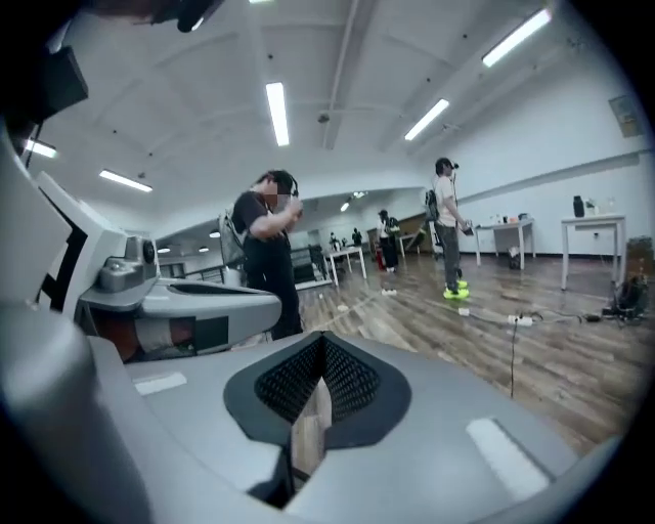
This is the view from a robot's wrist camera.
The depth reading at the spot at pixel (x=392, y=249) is 3.70 m.
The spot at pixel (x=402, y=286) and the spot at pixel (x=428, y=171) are 3.60 m apart.
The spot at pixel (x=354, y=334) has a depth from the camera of 1.46 m.
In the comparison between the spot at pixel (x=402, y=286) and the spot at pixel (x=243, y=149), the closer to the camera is the spot at pixel (x=402, y=286).
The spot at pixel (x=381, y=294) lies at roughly 2.37 m from the camera.
